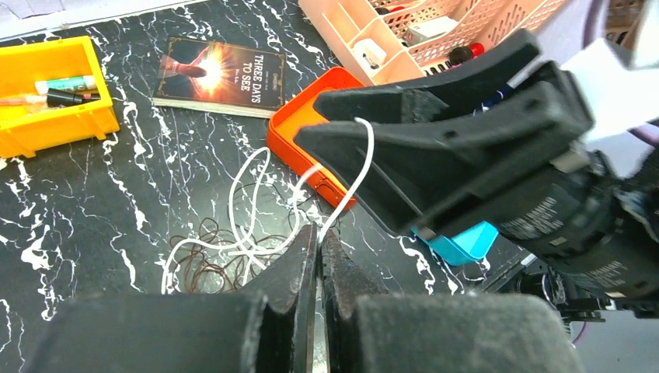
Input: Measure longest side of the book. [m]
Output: around 0.202 m
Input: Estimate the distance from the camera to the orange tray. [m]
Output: around 0.583 m
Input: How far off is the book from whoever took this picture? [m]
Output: around 0.567 m
